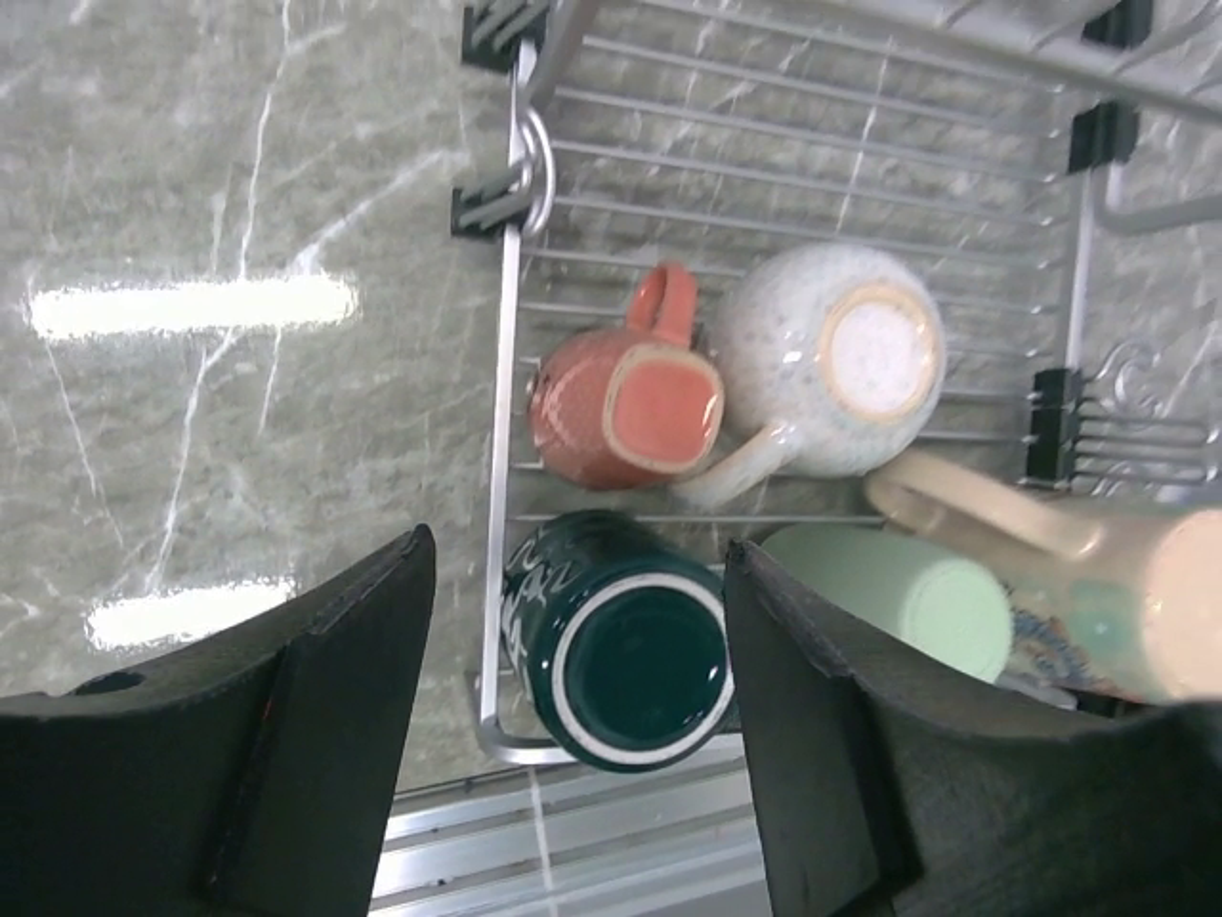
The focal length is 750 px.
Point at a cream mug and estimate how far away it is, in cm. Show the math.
Pixel: (829, 342)
Edge pixels: (800, 473), (848, 245)
Span in pixels = √((848 - 800)² + (473 - 245)²) = 233 px
Real span ≈ 9.0 cm
Depth = focal length × real span / span in pixels = 750 × 9.0 / 233 = 29.0 cm
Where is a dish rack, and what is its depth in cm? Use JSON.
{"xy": [715, 134], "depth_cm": 39.2}
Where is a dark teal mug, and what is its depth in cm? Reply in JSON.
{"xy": [613, 619], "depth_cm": 25.8}
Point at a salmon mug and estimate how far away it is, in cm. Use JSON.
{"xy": [625, 405], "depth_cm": 25.3}
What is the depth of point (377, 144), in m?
0.346
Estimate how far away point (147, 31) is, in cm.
31.7
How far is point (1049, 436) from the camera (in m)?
0.394
